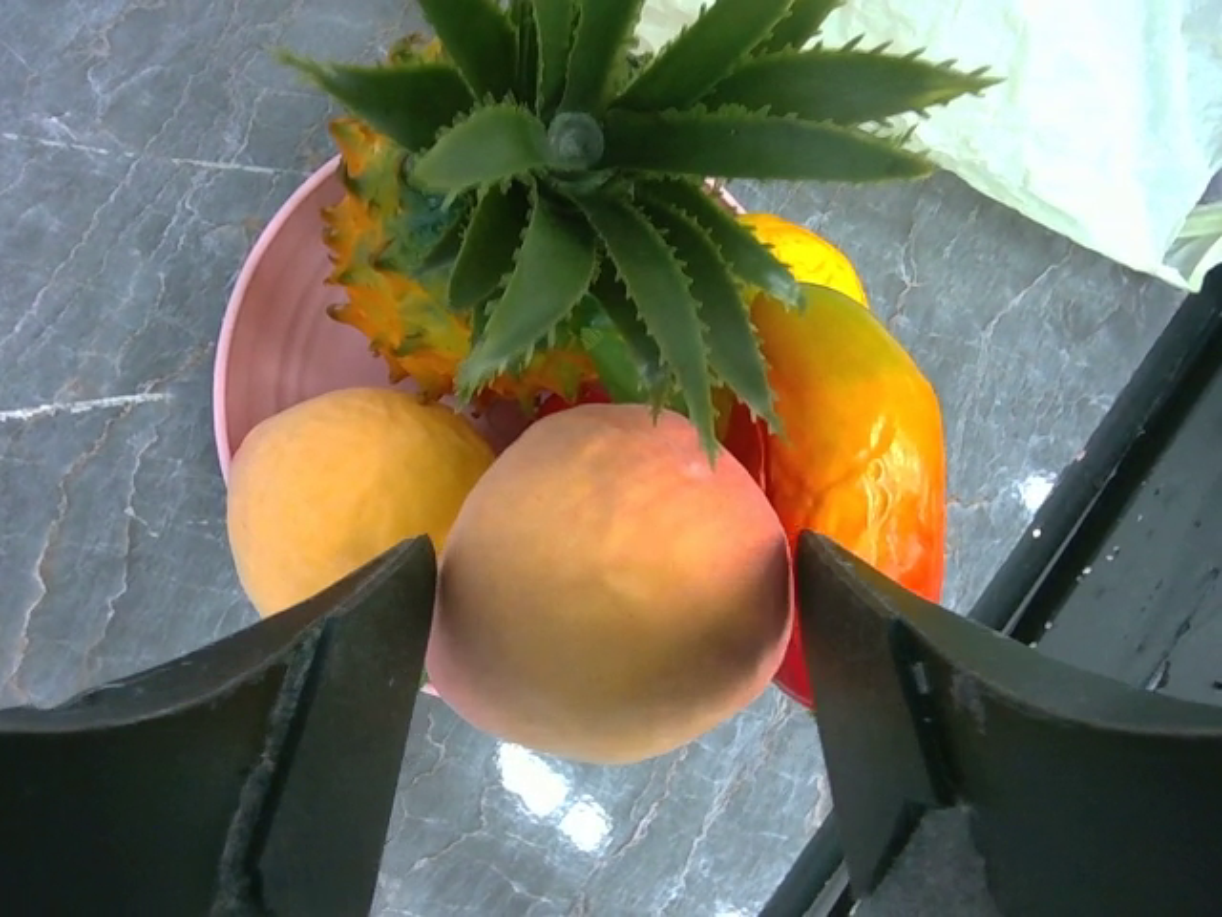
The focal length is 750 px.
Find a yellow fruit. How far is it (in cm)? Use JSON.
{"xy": [354, 472], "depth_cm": 18.2}
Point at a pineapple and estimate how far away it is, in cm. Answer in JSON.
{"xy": [527, 234], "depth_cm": 10.2}
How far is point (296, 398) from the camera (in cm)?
24.5
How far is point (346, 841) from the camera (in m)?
0.101
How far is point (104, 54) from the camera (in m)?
0.237
